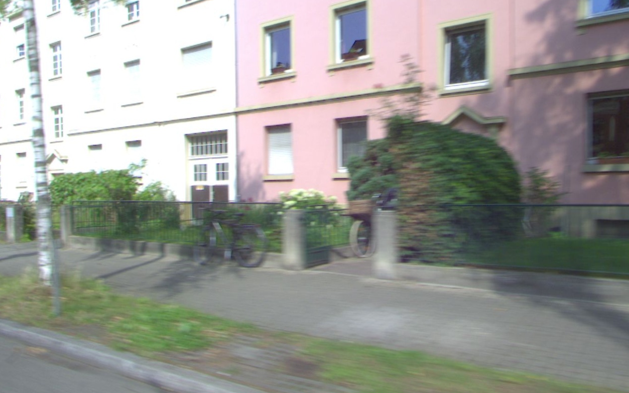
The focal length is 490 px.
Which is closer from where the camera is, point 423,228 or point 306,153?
point 423,228

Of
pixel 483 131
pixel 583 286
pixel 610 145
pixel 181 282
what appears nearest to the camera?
pixel 583 286

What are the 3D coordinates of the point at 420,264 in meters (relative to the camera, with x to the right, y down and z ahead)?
(1.55, 0.95, 7.14)

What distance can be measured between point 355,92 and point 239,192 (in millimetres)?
5599

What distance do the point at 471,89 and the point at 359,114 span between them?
3303mm

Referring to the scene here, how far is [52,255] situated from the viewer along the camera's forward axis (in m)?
7.14

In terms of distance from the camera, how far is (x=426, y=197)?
7.07m

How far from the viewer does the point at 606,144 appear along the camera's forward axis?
487 inches

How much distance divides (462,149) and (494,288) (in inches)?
88.8

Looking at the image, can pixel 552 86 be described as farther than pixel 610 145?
No

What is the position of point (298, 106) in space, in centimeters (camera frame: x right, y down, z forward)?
(-50, -277, 1578)

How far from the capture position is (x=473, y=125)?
41.4 ft

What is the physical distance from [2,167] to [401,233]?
2912cm

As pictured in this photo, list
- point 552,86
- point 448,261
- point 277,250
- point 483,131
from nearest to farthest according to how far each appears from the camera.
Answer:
1. point 448,261
2. point 277,250
3. point 552,86
4. point 483,131

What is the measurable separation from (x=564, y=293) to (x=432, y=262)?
69.9 inches

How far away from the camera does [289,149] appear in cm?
1644

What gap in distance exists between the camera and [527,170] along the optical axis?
11747 mm

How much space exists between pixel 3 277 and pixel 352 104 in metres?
9.70

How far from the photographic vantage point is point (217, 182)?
18.5m

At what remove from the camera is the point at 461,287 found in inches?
263

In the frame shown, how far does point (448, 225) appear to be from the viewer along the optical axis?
6912 mm

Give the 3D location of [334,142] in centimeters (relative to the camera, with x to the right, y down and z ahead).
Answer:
(63, -158, 1510)

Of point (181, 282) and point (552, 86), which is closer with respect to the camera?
point (181, 282)
